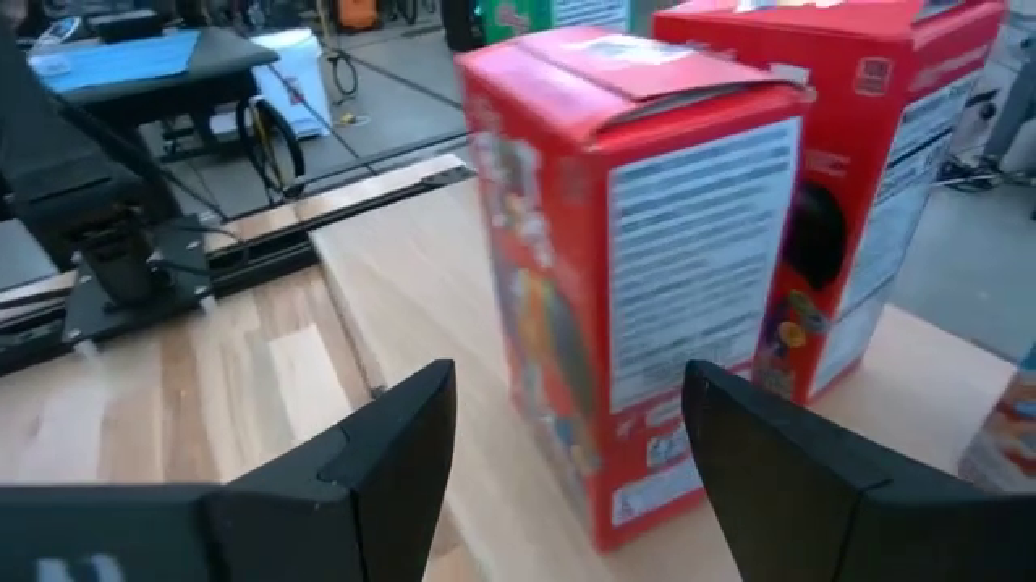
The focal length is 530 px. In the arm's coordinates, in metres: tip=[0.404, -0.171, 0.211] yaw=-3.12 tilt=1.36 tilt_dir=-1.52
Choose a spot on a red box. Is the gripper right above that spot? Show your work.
Red box: pixel (635, 134)
Where the gripper would land: (572, 383)
Error right in the picture ~ 0.013 m
Error up in the picture ~ 0.001 m
Picture right, in the arm's axes = (cos(yaw), sin(yaw)) = (cos(-3.12), sin(-3.12)) = (-1.000, -0.022)
Picture up, in the arm's axes = (-sin(yaw), cos(yaw)) = (0.022, -1.000)
Move = error right * picture right + error up * picture up = 0.013 * (-1.000, -0.022) + 0.001 * (0.022, -1.000) = (-0.013, -0.001) m
New position = tip + move = (0.404, -0.171) + (-0.013, -0.001) = (0.391, -0.172) m
Distance to move = sqrt((-0.013)**2 + (-0.001)**2) = 0.013 m
Lined up (within 0.02 m)? 0.013 < 0.02, so yes
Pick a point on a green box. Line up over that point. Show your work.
Green box: pixel (502, 23)
Where the gripper would land: (572, 383)
Error right in the picture ~ -0.015 m
Error up in the picture ~ 0.202 m
Picture right, in the arm's axes = (cos(yaw), sin(yaw)) = (cos(-3.12), sin(-3.12)) = (-1.000, -0.022)
Picture up, in the arm's axes = (-sin(yaw), cos(yaw)) = (0.022, -1.000)
Move = error right * picture right + error up * picture up = -0.015 * (-1.000, -0.022) + 0.202 * (0.022, -1.000) = (0.019, -0.202) m
New position = tip + move = (0.404, -0.171) + (0.019, -0.202) = (0.423, -0.373) m
Distance to move = sqrt(0.019**2 + (-0.202)**2) = 0.203 m
Lined up to begin with (within 0.02 m)? 0.203 >= 0.02, so no
